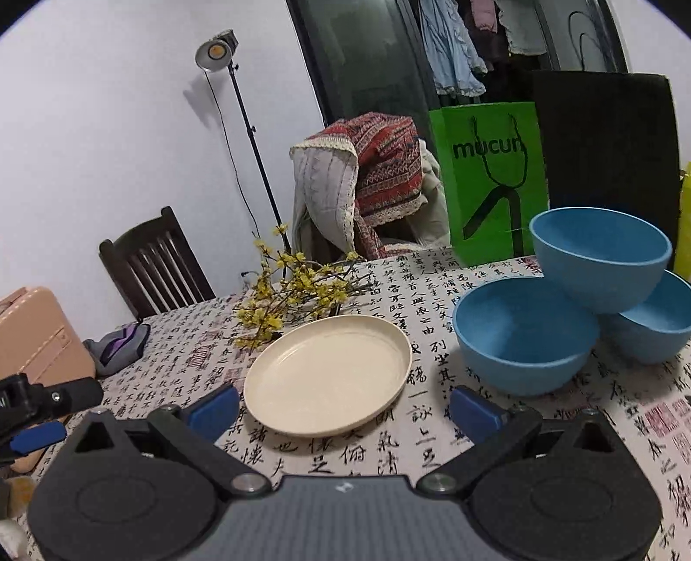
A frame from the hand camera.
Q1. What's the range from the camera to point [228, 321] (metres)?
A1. It's roughly 0.596 metres from the lens.

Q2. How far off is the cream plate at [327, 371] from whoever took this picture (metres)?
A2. Its depth is about 0.389 metres.

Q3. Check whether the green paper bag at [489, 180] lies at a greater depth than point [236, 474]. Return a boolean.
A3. True

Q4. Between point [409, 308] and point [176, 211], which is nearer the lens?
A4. Point [409, 308], I think.

